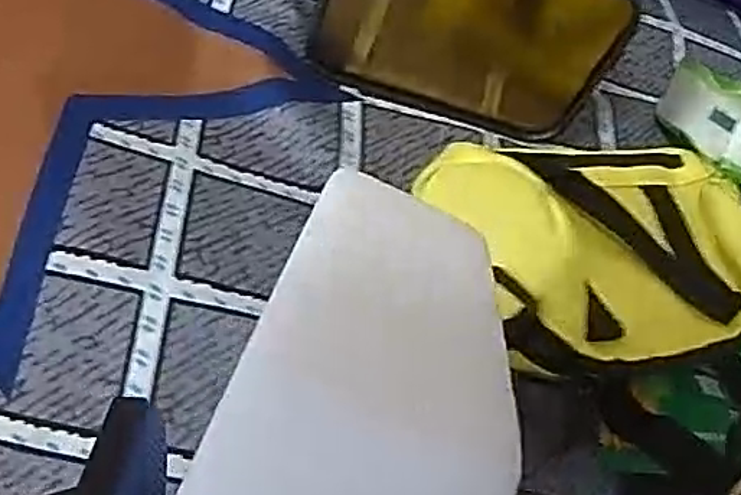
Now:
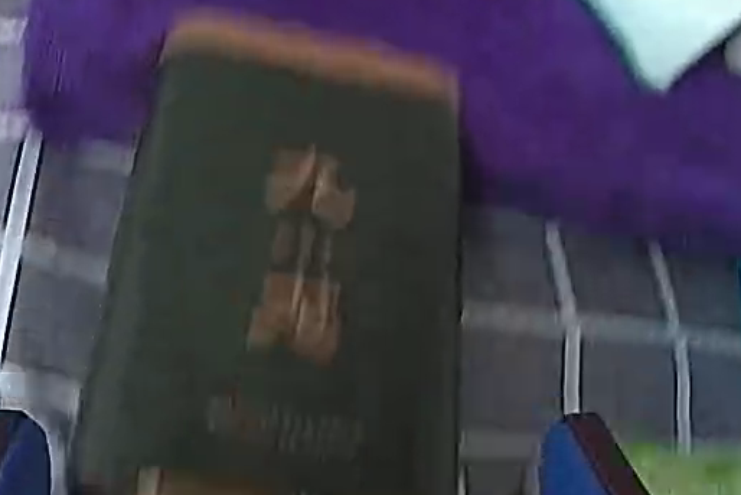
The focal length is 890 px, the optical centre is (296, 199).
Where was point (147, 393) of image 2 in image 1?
out of view
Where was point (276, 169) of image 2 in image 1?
out of view
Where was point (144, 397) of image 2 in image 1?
out of view
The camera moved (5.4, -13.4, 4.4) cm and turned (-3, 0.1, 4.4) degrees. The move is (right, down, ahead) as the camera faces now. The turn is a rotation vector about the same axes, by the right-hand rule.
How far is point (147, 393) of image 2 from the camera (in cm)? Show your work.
In image 1: out of view, so can't triangulate
Depth by eye ≈ 17.0 cm
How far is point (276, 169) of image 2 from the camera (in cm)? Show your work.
In image 1: out of view, so can't triangulate
Depth by eye ≈ 20.4 cm
